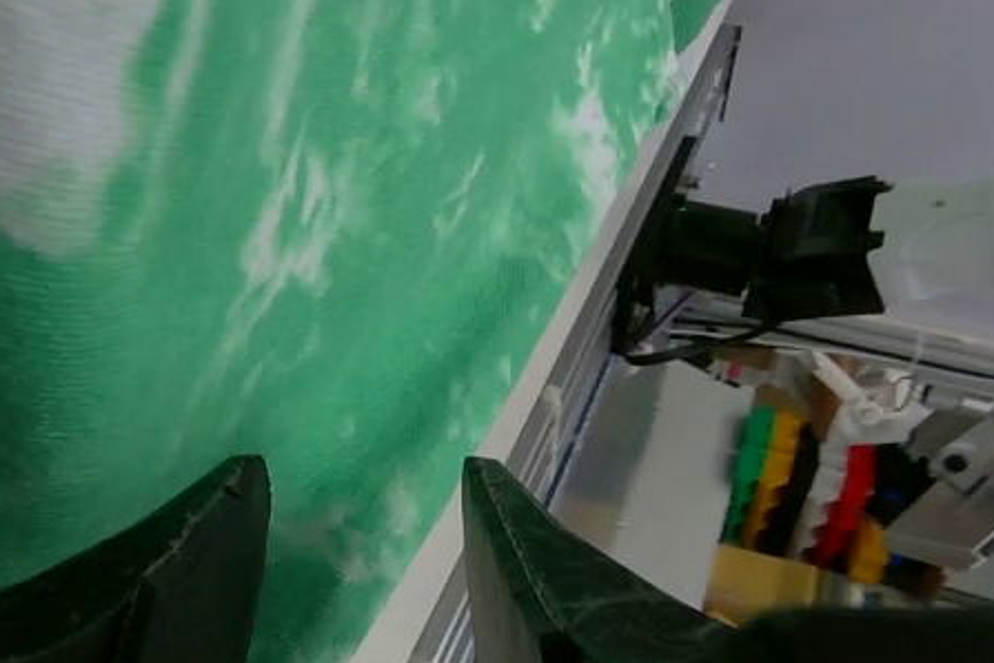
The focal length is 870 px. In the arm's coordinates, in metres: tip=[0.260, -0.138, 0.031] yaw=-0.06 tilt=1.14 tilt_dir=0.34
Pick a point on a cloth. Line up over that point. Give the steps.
Cloth: pixel (205, 149)
Going straight down, the gripper lands at: (284, 454)
Offset right in the picture ≈ -0.022 m
Offset up in the picture ≈ 0.061 m
Picture right, in the arm's axes = (cos(yaw), sin(yaw)) = (cos(-0.06), sin(-0.06)) = (0.998, -0.060)
Picture up, in the arm's axes = (-sin(yaw), cos(yaw)) = (0.060, 0.998)
Move = offset right × picture right + offset up × picture up = -0.022 × (0.998, -0.060) + 0.061 × (0.060, 0.998) = (-0.018, 0.062) m
Goal = tip + move = (0.260, -0.138) + (-0.018, 0.062) = (0.242, -0.076) m
Length of the move = √((-0.018)² + 0.062²) = 0.065 m
Lined up to begin with (within 0.02 m)? 0.065 ≥ 0.02, so no
